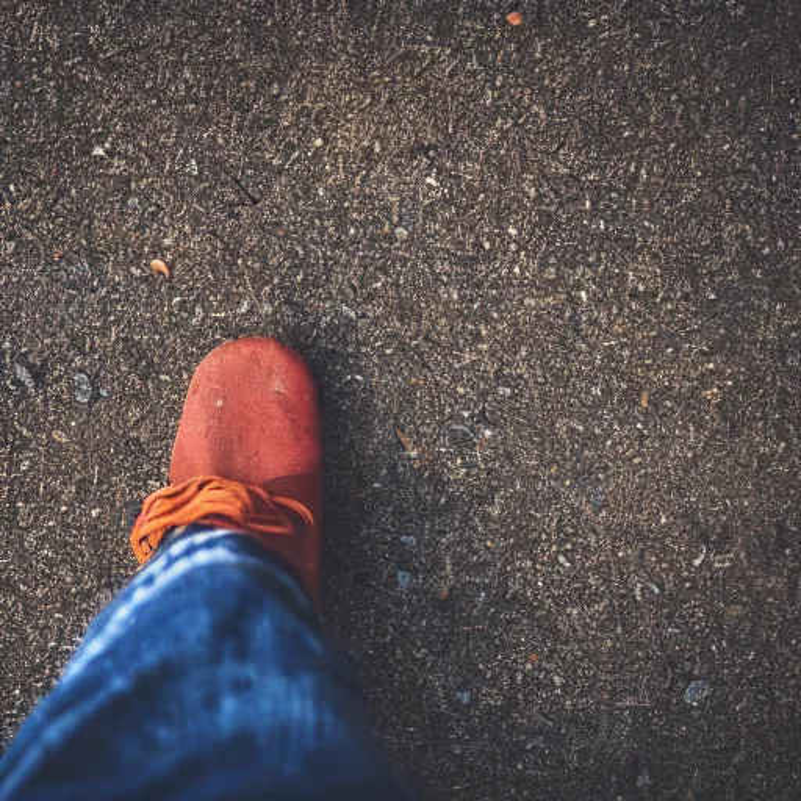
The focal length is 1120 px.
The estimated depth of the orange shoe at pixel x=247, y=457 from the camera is 85.1 centimetres.
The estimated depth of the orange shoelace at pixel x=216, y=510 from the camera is 79.6 centimetres.
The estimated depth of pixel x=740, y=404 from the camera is 84.2 centimetres.
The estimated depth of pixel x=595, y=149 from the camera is 83.4 centimetres.
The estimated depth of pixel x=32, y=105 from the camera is 84.3 centimetres.
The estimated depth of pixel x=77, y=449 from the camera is 85.2 centimetres.
